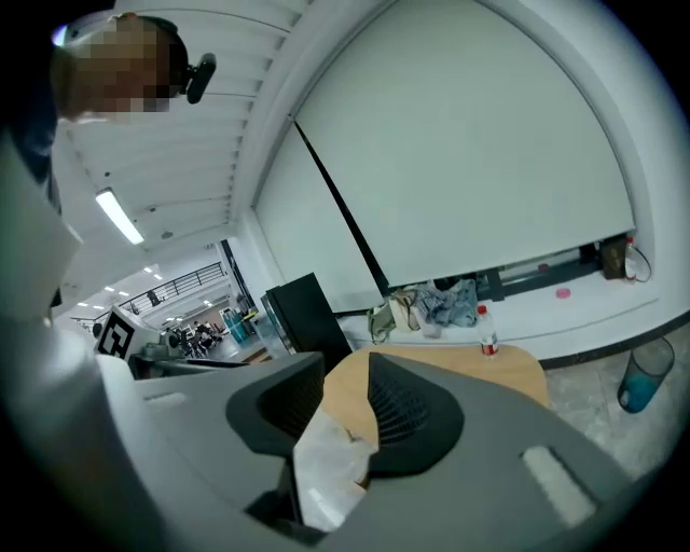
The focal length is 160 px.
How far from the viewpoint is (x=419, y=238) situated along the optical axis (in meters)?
1.027

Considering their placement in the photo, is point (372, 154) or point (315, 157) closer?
point (372, 154)

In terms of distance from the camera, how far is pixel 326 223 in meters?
1.521

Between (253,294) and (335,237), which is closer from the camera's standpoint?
(335,237)

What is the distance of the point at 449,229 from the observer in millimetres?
866

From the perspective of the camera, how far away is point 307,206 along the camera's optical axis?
1603mm

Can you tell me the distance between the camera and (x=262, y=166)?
5.907ft

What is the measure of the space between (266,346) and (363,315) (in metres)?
1.738

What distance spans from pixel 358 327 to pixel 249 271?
3.088 m

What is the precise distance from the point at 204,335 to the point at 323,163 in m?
7.480

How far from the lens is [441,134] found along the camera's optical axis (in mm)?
649

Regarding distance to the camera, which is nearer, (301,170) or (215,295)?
(301,170)

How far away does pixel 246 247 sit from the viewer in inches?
117.69

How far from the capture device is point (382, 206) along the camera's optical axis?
3.668 ft

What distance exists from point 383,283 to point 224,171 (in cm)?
264.1

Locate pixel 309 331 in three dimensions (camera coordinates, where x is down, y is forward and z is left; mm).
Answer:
(430, 1126, 274)

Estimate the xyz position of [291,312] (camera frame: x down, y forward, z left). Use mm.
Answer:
(276, 1081, 391)

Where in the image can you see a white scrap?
(322, 463)
